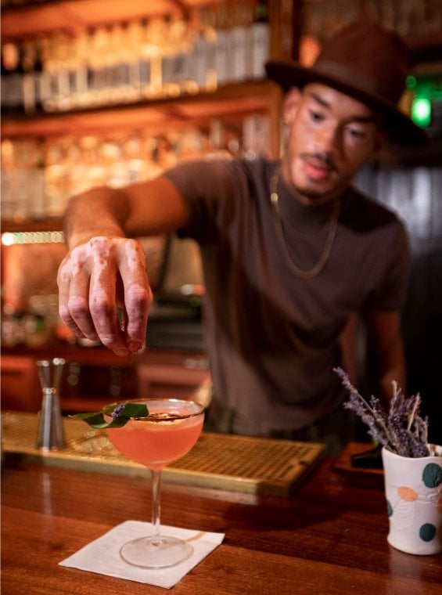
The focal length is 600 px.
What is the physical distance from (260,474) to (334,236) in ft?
2.93

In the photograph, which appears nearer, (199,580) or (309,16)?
(199,580)

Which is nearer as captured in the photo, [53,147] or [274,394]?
[274,394]

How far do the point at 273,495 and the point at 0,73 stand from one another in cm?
340

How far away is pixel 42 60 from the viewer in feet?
11.9

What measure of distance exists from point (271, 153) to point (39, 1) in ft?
5.30

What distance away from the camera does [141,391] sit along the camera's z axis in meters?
2.93

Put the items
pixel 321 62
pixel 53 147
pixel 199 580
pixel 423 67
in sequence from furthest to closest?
1. pixel 53 147
2. pixel 423 67
3. pixel 321 62
4. pixel 199 580

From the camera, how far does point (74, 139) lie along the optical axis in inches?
143

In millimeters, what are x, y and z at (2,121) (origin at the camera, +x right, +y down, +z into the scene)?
(-1264, -1017, 3484)

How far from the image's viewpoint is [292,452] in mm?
1236

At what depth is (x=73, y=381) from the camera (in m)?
3.14

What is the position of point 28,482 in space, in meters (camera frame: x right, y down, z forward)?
(-0.36, 0.34, 1.12)

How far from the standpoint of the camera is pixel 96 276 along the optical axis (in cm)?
80

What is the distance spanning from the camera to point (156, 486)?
86 centimetres

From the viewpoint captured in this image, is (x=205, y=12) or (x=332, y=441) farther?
(x=205, y=12)

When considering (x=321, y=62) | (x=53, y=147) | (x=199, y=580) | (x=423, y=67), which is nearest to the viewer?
(x=199, y=580)

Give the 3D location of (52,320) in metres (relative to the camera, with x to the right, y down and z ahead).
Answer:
(-1.01, 0.14, 3.59)

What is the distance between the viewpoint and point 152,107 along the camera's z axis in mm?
3117

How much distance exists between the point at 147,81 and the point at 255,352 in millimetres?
2074

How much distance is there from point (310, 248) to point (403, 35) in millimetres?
1681

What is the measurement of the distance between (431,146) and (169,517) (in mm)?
2486

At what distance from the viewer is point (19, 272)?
3.92m
